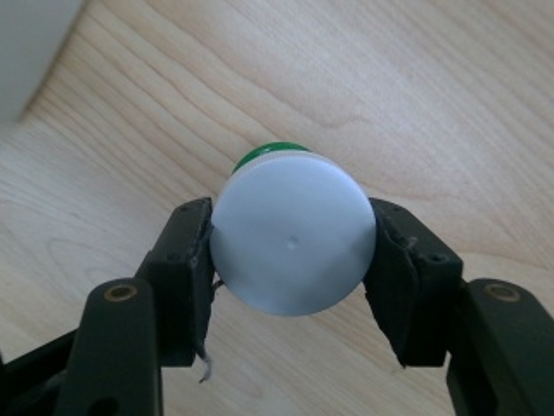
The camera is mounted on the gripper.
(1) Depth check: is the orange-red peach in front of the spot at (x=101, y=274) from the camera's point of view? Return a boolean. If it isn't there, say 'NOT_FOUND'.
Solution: NOT_FOUND
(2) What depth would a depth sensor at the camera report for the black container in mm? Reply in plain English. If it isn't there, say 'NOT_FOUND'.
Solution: NOT_FOUND
